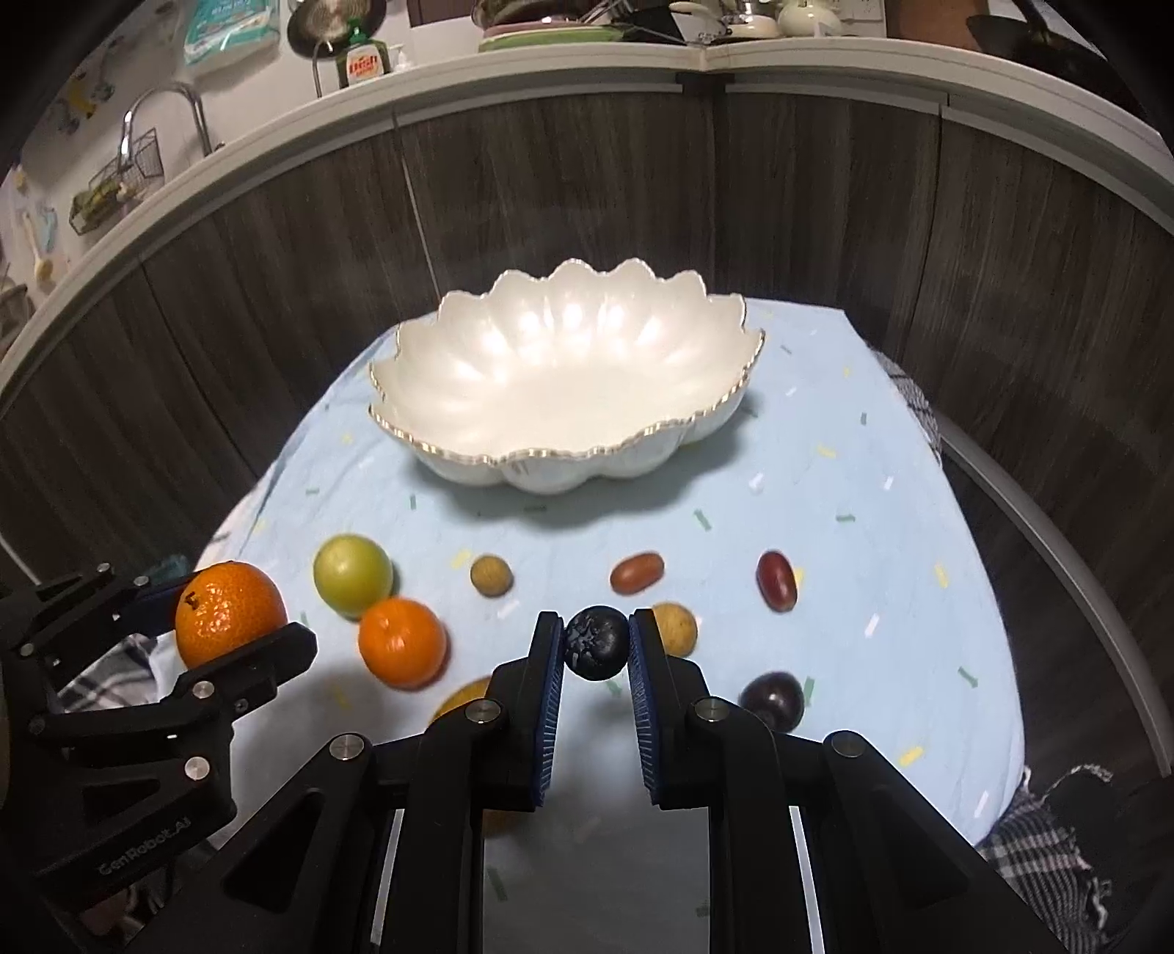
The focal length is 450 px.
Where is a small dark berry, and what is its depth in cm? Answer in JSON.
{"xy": [596, 643], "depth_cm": 11.4}
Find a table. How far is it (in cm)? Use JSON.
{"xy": [916, 514], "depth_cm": 23.7}
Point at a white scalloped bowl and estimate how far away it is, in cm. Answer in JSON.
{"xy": [565, 366], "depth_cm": 38.1}
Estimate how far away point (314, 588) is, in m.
0.252
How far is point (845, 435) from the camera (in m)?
0.295
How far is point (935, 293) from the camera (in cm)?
31.7
